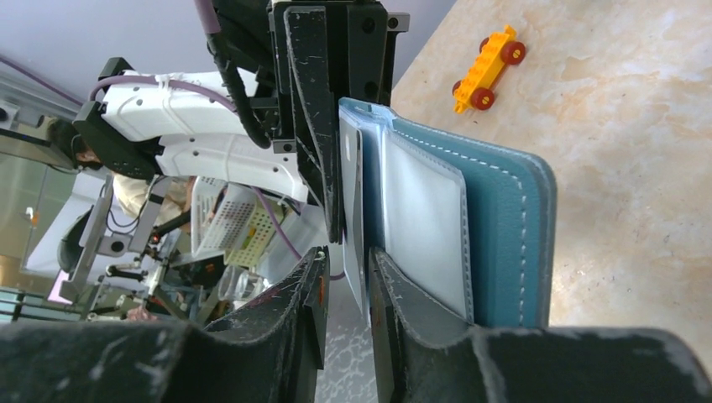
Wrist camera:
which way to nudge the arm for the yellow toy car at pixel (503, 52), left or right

right

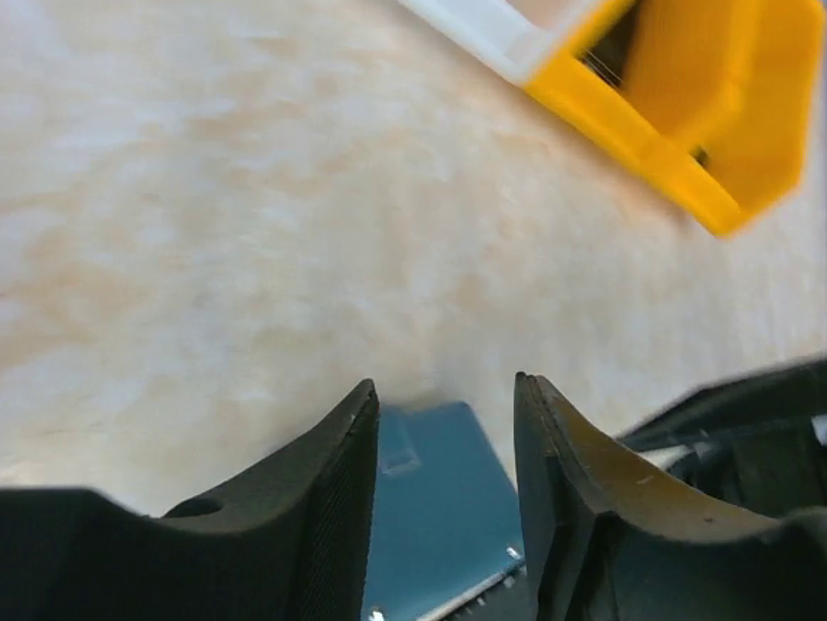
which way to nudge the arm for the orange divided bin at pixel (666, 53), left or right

right

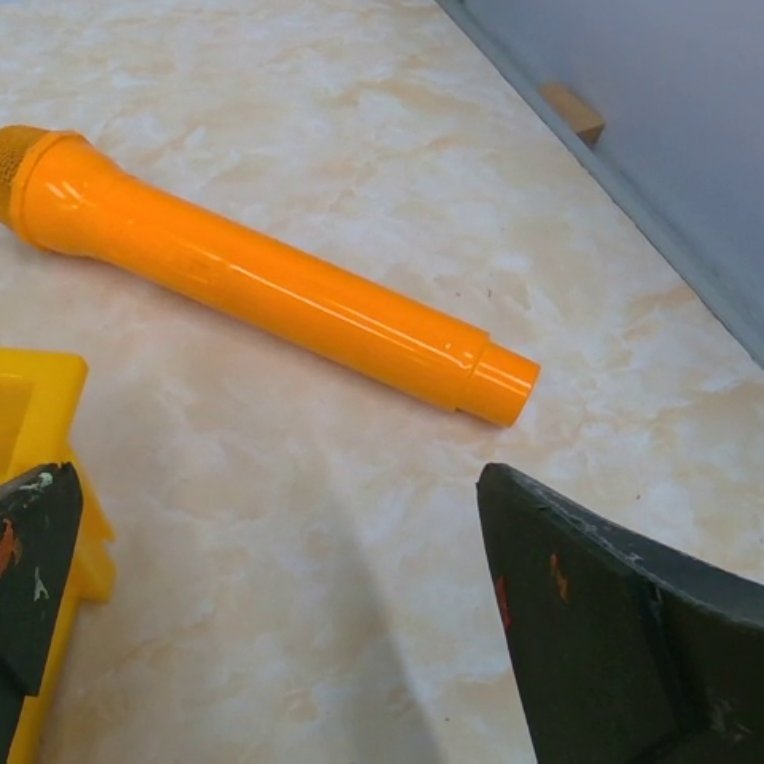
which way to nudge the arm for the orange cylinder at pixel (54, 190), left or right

left

